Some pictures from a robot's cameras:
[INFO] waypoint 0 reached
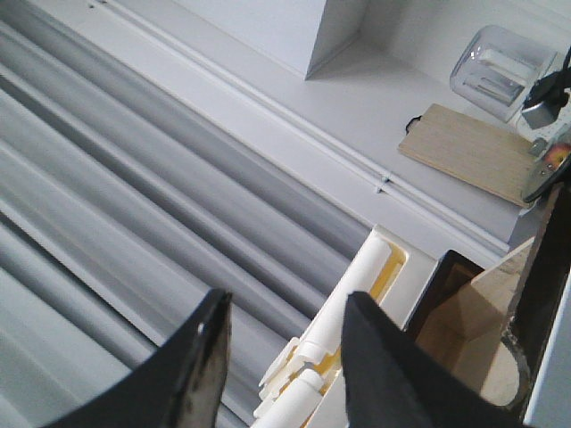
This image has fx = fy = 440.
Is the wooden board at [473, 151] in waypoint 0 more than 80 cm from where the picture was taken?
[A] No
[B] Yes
B
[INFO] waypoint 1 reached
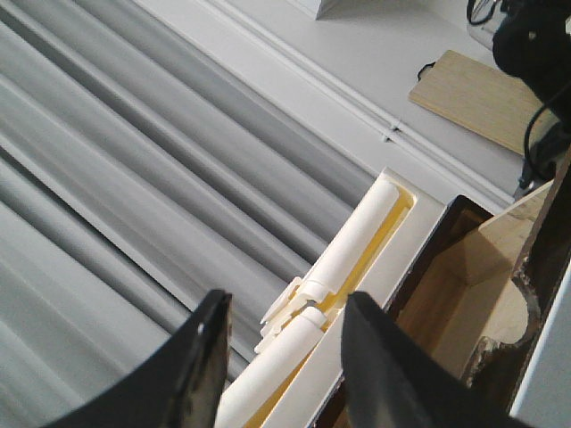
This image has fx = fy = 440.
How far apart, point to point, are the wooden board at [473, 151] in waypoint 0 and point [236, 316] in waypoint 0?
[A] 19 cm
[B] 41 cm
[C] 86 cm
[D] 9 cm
C
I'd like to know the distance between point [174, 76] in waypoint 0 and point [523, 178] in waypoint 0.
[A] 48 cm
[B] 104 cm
B
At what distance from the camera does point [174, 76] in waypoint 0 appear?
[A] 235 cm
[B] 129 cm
B
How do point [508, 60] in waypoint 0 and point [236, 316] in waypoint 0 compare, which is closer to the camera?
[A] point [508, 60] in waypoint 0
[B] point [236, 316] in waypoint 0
B
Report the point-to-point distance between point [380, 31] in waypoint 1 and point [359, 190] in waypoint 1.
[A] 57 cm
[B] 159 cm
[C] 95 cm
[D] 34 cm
A
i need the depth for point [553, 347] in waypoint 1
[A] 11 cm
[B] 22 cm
B
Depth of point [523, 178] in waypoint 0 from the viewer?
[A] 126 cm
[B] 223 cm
A
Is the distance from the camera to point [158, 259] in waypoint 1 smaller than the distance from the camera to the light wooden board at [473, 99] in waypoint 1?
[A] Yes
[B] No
A
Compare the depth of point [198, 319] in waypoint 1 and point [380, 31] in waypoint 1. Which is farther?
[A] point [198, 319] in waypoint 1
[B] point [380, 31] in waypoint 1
B
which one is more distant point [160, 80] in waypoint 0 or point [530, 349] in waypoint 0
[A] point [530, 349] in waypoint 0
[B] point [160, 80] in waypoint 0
B
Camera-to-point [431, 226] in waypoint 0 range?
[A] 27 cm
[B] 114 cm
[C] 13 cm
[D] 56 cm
B
